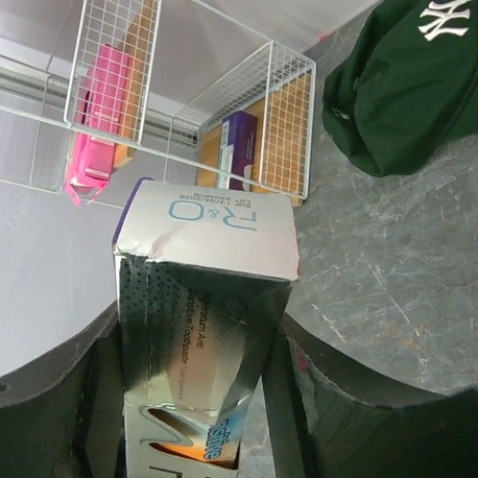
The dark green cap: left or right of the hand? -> right
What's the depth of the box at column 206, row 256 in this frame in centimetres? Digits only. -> 10.3
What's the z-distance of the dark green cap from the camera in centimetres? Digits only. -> 34.7
